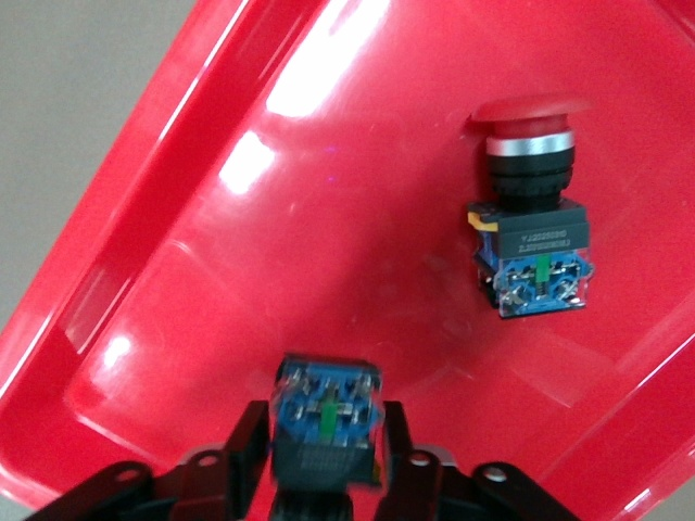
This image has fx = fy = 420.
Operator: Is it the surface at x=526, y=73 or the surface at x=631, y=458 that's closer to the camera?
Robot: The surface at x=526, y=73
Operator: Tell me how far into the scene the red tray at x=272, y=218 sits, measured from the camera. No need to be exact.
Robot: 0.17m
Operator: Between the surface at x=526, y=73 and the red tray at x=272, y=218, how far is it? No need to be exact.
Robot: 0.11m
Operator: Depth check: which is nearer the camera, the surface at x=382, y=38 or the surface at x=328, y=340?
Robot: The surface at x=382, y=38
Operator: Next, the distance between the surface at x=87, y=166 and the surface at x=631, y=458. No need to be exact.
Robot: 0.26m
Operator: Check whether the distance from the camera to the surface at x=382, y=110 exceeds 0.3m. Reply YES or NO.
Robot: NO
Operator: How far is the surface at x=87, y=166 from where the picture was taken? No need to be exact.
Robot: 0.16m
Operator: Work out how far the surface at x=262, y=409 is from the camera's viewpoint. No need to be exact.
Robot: 0.15m
